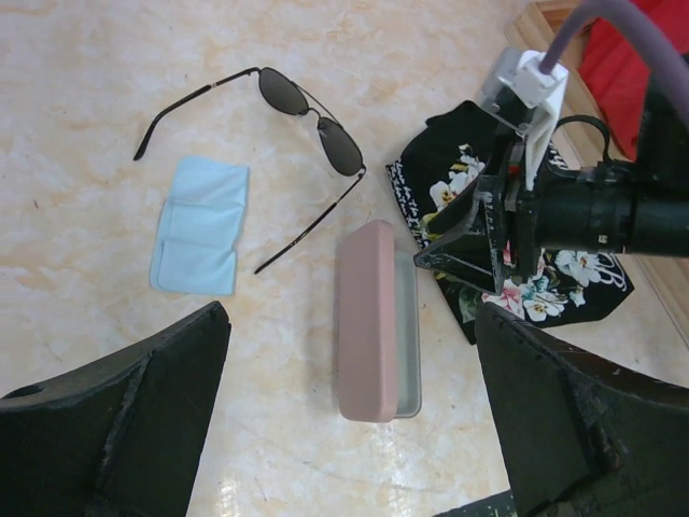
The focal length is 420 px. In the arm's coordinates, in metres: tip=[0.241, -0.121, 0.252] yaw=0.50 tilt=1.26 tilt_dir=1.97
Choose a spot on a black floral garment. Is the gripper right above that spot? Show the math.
Black floral garment: pixel (577, 285)
Going straight down, the gripper lands at: (270, 378)
Error right in the image ≈ 0.336 m
Error up in the image ≈ 0.110 m
Image right, in the arm's axes = (cos(yaw), sin(yaw)) = (cos(0.50), sin(0.50)) = (0.878, 0.479)
Image up, in the arm's axes = (-sin(yaw), cos(yaw)) = (-0.479, 0.878)
Move = error right × image right + error up × image up = 0.336 × (0.878, 0.479) + 0.110 × (-0.479, 0.878) = (0.242, 0.258) m
Target = tip + move = (0.241, -0.121) + (0.242, 0.258) = (0.483, 0.137) m
Length of the move = √(0.242² + 0.258²) = 0.354 m
Lined up (within 0.02 m)? 0.354 ≥ 0.02, so no
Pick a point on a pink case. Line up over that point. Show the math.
Pink case: pixel (367, 339)
Going straight down, the gripper lands at: (270, 378)
Error right in the image ≈ 0.069 m
Error up in the image ≈ 0.027 m
Image right, in the arm's axes = (cos(yaw), sin(yaw)) = (cos(0.50), sin(0.50)) = (0.878, 0.479)
Image up, in the arm's axes = (-sin(yaw), cos(yaw)) = (-0.479, 0.878)
Move = error right × image right + error up × image up = 0.069 × (0.878, 0.479) + 0.027 × (-0.479, 0.878) = (0.048, 0.057) m
Target = tip + move = (0.241, -0.121) + (0.048, 0.057) = (0.289, -0.064) m
Length of the move = √(0.048² + 0.057²) = 0.075 m
Lined up to begin with (within 0.02 m)? 0.075 ≥ 0.02, so no
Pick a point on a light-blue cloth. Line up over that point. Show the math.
Light-blue cloth: pixel (201, 218)
Going straight down, the gripper lands at: (270, 378)
Error right in the image ≈ -0.073 m
Error up in the image ≈ 0.136 m
Image right, in the arm's axes = (cos(yaw), sin(yaw)) = (cos(0.50), sin(0.50)) = (0.878, 0.479)
Image up, in the arm's axes = (-sin(yaw), cos(yaw)) = (-0.479, 0.878)
Move = error right × image right + error up × image up = -0.073 × (0.878, 0.479) + 0.136 × (-0.479, 0.878) = (-0.129, 0.084) m
Target = tip + move = (0.241, -0.121) + (-0.129, 0.084) = (0.112, -0.037) m
Length of the move = √((-0.129)² + 0.084²) = 0.154 m
Lined up to begin with (within 0.02 m)? 0.154 ≥ 0.02, so no
